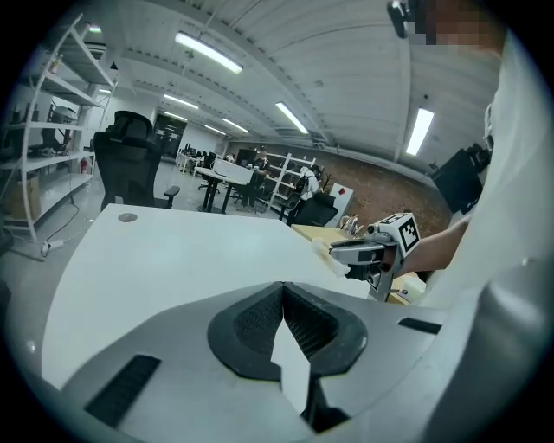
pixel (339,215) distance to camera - 118 inches.
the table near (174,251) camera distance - 10 inches.
